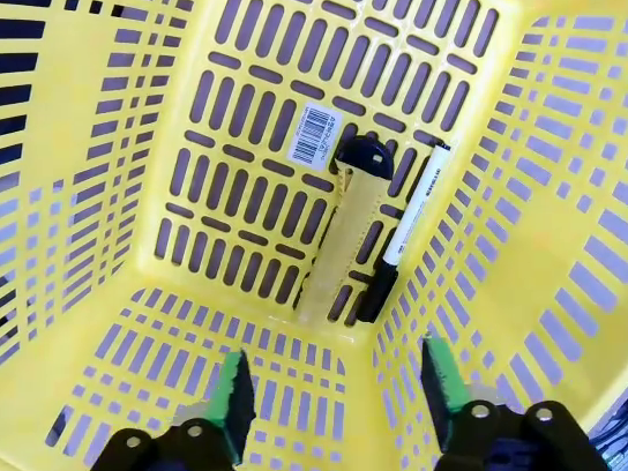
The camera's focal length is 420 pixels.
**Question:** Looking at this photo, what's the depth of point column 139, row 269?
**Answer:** Looks like 11.4 in.

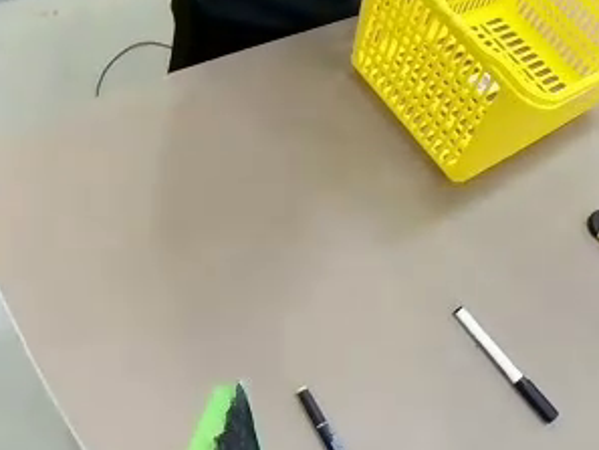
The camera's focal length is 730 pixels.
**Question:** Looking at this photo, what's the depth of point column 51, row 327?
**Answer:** Looks like 22.5 in.

